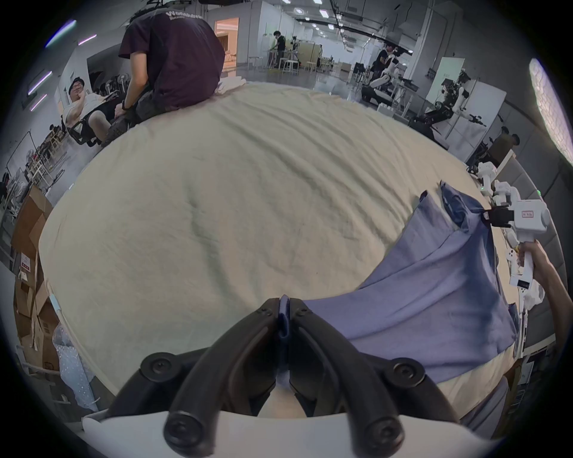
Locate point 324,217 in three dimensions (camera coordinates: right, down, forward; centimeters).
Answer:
(5.1, -1.7, 22.3)

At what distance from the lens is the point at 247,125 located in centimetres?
34.3

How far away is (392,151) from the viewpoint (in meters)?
0.379

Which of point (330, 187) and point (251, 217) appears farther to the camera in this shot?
point (330, 187)

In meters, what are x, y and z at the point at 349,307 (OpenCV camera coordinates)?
(0.066, 0.082, 0.158)

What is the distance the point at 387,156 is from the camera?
356 mm

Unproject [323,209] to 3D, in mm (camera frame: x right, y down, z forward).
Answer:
(51, -28, 230)

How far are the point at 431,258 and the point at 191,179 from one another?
0.397 m

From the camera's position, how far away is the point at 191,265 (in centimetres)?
16.8

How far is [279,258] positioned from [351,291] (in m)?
0.090

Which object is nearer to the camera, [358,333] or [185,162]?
[358,333]

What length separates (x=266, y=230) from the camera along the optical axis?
202mm

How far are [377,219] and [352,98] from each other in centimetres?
386.5

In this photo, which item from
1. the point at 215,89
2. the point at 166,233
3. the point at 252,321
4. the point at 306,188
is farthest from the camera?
the point at 215,89

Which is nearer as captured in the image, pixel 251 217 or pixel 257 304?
pixel 257 304

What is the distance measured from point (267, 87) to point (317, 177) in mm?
707

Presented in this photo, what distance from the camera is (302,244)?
0.198 metres

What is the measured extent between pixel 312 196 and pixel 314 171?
6.2cm

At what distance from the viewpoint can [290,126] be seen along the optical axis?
14.10 inches

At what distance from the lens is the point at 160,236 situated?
179mm

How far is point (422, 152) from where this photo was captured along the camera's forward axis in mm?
458

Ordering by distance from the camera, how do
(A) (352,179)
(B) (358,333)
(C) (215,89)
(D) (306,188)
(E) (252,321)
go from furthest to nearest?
(C) (215,89) > (A) (352,179) > (D) (306,188) > (B) (358,333) > (E) (252,321)

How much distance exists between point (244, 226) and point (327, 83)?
16.344 ft
